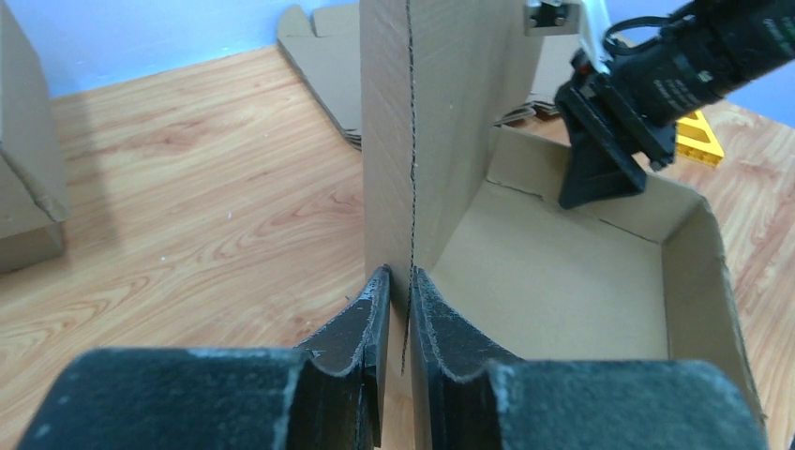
Distance from the fingertips to the box located at <34, 205>: 25 centimetres.
